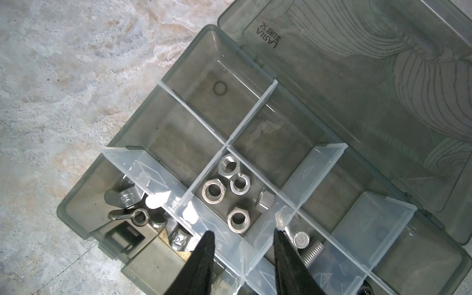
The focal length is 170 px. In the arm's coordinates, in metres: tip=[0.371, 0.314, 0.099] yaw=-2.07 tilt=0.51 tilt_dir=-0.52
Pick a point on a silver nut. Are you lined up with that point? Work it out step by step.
Silver nut: at (213, 189)
Where the gripper would land: (238, 197)
Offset right in the picture ≈ -0.027 m
Offset up in the picture ≈ 0.008 m
Picture right, in the arm's axes = (cos(yaw), sin(yaw)) = (cos(-2.07), sin(-2.07)) = (-0.479, -0.878)
Picture up, in the arm's axes = (-sin(yaw), cos(yaw)) = (0.878, -0.479)
Move = offset right · picture right + offset up · picture up = -0.027 · (-0.479, -0.878) + 0.008 · (0.878, -0.479) = (0.020, 0.020) m
Goal = tip + move = (0.371, 0.314) + (0.020, 0.020) = (0.391, 0.334) m
Length of the move = √(0.020² + 0.020²) = 0.028 m
Lined up (within 0.02 m)? 0.028 ≥ 0.02, so no
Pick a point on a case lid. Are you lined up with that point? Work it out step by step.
Case lid: at (372, 60)
Where the gripper would land: (238, 197)
Offset right in the picture ≈ 0.154 m
Offset up in the picture ≈ 0.146 m
Picture right, in the arm's axes = (cos(yaw), sin(yaw)) = (cos(-2.07), sin(-2.07)) = (-0.479, -0.878)
Picture up, in the arm's axes = (-sin(yaw), cos(yaw)) = (0.878, -0.479)
Move = offset right · picture right + offset up · picture up = 0.154 · (-0.479, -0.878) + 0.146 · (0.878, -0.479) = (0.054, -0.205) m
Goal = tip + move = (0.371, 0.314) + (0.054, -0.205) = (0.425, 0.109) m
Length of the move = √(0.054² + (-0.205)²) = 0.212 m
Lined up (within 0.02 m)? 0.212 ≥ 0.02, so no
